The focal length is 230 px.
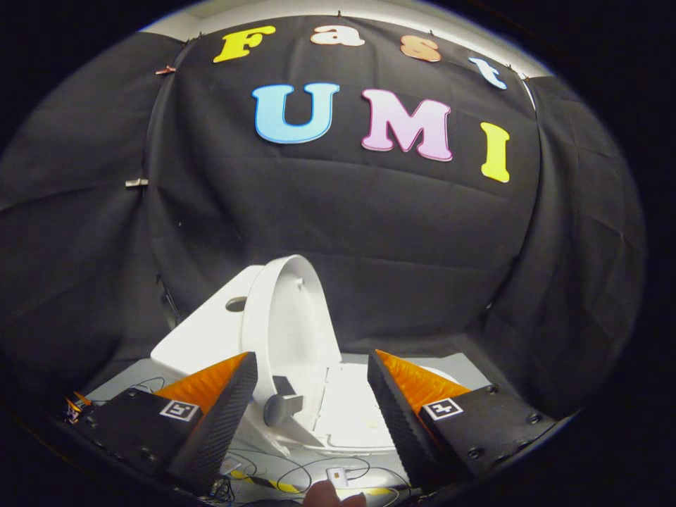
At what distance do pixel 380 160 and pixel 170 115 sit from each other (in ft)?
3.19

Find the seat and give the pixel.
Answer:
[352,415]

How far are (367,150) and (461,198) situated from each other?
43.7 centimetres

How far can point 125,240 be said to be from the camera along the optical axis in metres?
0.64

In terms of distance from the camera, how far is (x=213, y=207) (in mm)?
823

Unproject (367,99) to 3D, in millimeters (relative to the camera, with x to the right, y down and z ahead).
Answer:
(130, -668, 659)

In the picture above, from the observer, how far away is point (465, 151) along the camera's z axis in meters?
0.72

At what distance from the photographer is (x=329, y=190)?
0.81m

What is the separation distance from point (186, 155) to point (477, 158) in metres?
1.22

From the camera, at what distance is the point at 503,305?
0.96 metres

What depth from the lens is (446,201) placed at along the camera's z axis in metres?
0.81

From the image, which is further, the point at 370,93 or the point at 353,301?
the point at 353,301

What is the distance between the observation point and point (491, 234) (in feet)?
2.83

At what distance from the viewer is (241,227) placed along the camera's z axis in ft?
2.83

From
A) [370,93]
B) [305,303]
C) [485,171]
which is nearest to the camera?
[305,303]

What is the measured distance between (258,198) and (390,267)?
2.054ft

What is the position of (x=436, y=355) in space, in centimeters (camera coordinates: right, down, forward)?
(64.0, 72.7, 120.0)

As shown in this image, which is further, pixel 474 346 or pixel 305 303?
pixel 474 346
